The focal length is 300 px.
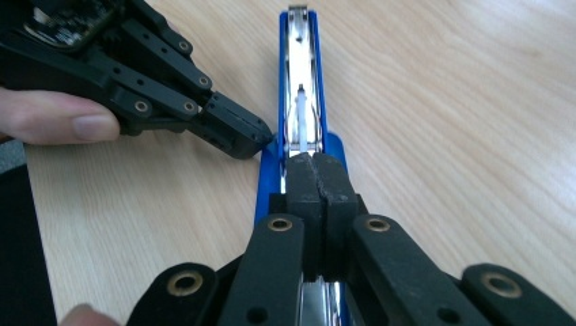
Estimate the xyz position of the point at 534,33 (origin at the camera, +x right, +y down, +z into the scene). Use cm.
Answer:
(19.7, -10.3, 23.4)

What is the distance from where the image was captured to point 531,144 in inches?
7.20

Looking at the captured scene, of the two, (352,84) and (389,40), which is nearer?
(352,84)

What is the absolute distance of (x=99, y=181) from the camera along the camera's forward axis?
0.597 feet

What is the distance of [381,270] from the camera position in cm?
5.5

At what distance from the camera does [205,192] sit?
175mm

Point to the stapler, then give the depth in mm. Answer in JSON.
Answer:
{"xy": [303, 82], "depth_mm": 170}

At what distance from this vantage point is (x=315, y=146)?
150 millimetres

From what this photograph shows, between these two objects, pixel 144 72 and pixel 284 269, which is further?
pixel 144 72

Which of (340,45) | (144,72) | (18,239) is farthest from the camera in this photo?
(340,45)

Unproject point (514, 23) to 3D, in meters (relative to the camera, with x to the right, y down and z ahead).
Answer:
(0.186, -0.114, 0.240)

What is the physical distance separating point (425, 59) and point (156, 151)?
20.5cm

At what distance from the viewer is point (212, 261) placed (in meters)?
0.155

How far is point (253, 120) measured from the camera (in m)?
0.161

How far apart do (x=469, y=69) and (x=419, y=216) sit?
0.128 m

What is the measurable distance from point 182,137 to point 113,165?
0.151ft

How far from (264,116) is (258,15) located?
0.112 metres

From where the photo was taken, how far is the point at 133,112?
126 mm
